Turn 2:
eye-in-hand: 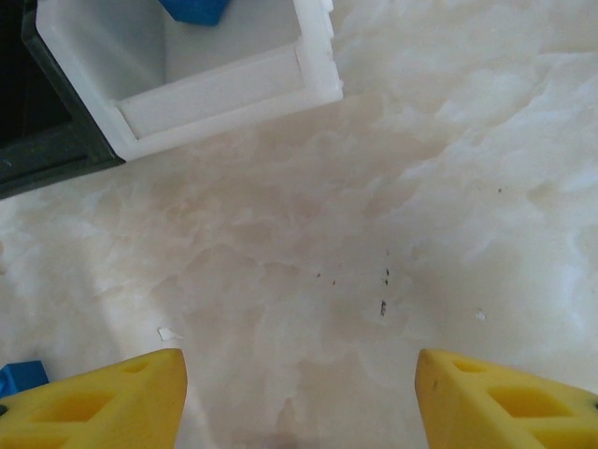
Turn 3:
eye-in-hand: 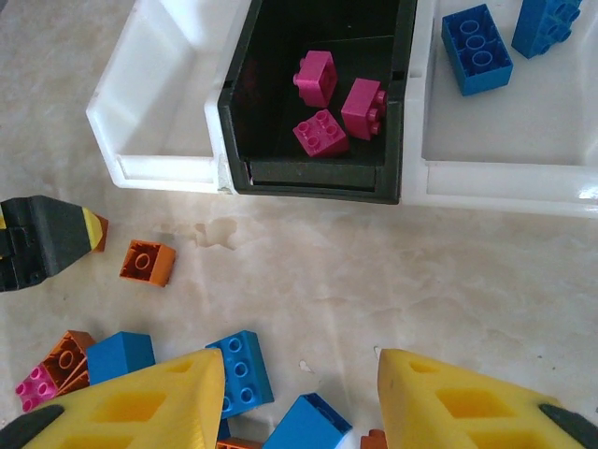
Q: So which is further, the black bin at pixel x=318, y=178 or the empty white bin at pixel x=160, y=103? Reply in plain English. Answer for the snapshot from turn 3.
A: Farther: the empty white bin
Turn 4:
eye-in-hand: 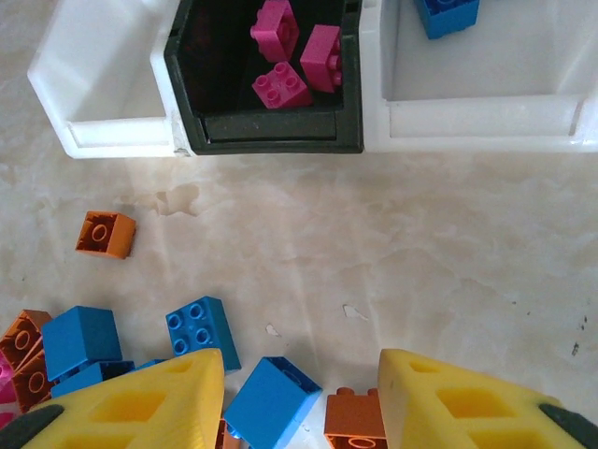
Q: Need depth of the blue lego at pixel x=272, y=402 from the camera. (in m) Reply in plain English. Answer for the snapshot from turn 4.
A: Its depth is about 0.187 m.
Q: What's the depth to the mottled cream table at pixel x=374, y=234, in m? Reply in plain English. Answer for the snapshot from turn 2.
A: The camera is 0.174 m from the mottled cream table at pixel x=374, y=234.
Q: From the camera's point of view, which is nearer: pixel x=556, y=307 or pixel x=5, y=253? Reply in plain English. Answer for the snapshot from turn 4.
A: I'd say pixel x=556, y=307.
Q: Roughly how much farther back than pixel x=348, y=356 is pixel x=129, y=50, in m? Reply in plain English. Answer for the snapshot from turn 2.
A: About 0.036 m.
